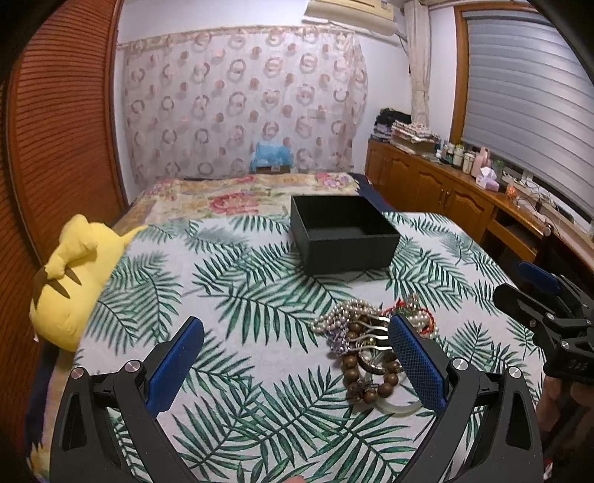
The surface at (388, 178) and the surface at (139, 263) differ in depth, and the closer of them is the surface at (139, 263).
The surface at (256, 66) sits 4.8 ft from the camera.
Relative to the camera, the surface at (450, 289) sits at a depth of 0.9 ft.
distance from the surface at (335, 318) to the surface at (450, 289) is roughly 0.6 ft
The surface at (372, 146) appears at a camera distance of 6.6 ft.
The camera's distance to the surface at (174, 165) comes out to 6.0 ft.
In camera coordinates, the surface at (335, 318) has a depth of 0.8 ft.
